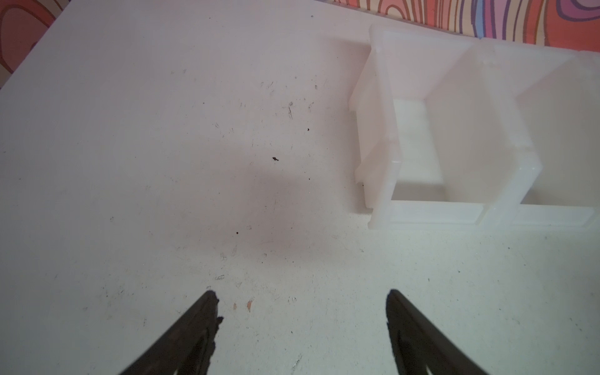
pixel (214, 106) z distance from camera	24.9 cm
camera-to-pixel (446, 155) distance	25.1 cm
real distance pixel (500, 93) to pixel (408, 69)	8.9 cm
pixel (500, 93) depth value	19.9 cm
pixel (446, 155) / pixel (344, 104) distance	13.5 cm
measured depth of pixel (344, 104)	27.2 cm
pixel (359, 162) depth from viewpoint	24.7 cm
